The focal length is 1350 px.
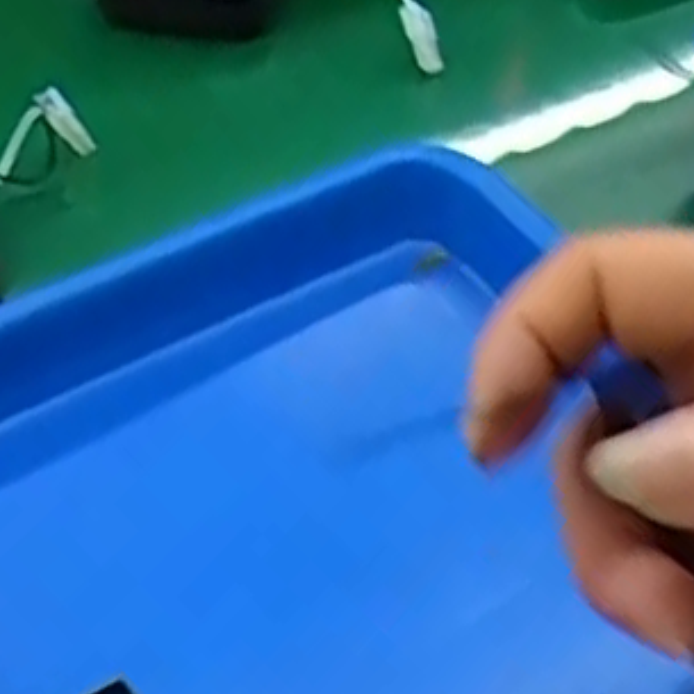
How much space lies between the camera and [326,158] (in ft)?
1.92

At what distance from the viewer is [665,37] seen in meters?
0.60

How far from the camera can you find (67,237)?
1.723ft

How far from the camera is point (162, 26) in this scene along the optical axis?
0.57 metres

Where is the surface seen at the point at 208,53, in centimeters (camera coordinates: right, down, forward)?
(-5.5, -11.8, 57.5)

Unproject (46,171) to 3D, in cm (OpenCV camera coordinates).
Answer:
(-10.3, -6.0, 49.4)

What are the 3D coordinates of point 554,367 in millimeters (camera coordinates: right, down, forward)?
(35, 3, 228)

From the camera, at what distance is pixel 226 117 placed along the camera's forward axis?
0.58 meters

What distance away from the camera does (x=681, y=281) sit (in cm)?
22.1

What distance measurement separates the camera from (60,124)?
1.639ft

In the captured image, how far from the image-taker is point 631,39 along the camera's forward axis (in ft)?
2.00

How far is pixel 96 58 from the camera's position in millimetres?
575
